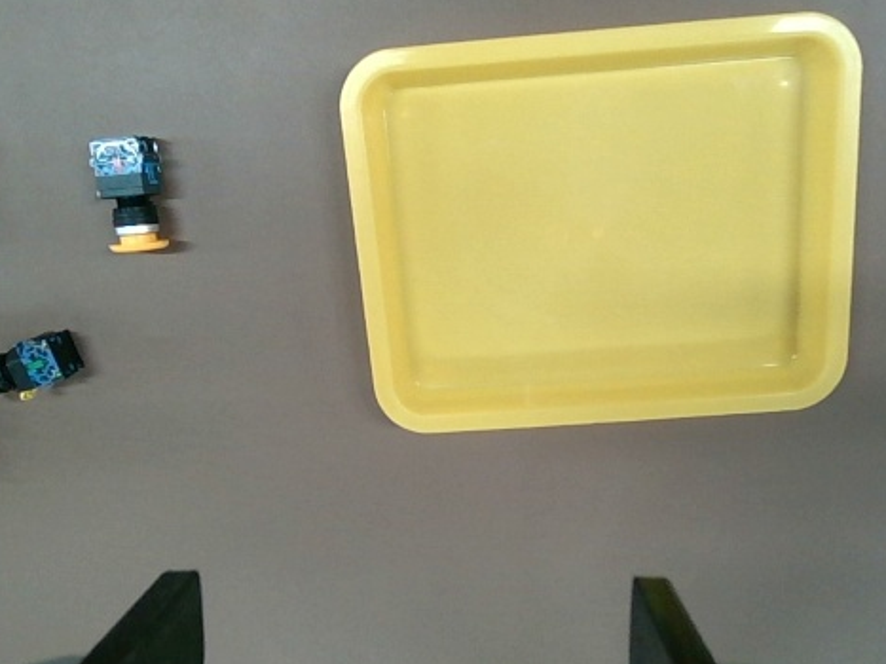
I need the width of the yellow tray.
Approximately 327 millimetres

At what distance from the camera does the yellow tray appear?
Approximately 512 millimetres

